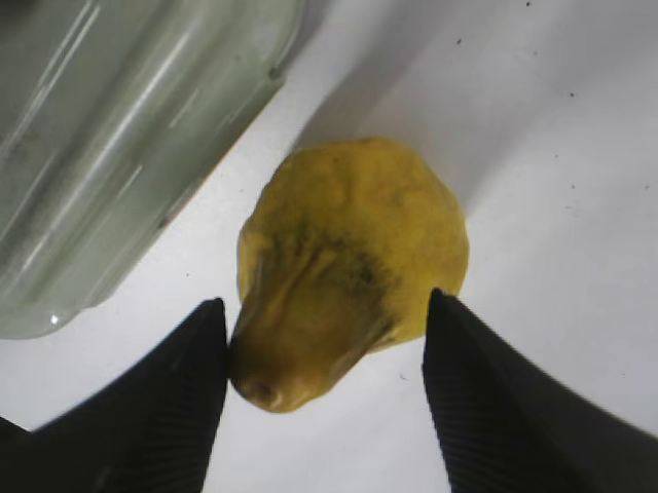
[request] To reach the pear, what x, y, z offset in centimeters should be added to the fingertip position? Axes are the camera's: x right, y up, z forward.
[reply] (0.5, 1.5, 0.2)
